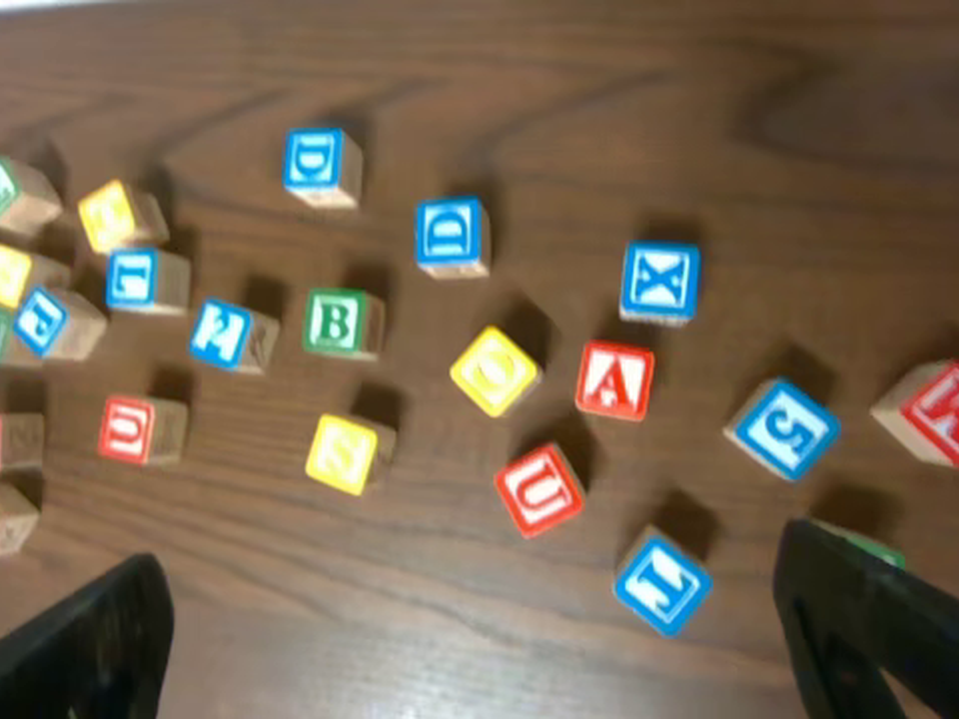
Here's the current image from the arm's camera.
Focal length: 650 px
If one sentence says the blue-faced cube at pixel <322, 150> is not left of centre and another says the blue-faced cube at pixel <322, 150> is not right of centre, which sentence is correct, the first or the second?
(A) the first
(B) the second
(B) the second
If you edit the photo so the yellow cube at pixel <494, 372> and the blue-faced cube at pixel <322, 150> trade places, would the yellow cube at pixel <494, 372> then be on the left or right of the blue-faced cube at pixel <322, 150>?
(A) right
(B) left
(B) left
